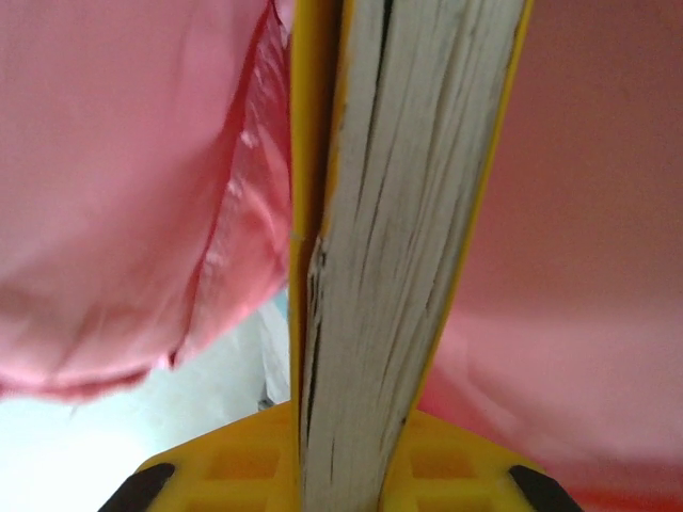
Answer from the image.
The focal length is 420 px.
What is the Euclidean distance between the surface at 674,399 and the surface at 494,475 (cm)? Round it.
14 cm
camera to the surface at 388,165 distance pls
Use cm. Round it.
5 cm
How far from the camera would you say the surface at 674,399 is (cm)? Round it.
16 cm
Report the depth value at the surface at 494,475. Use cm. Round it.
6 cm
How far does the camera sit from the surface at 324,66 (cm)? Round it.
5 cm
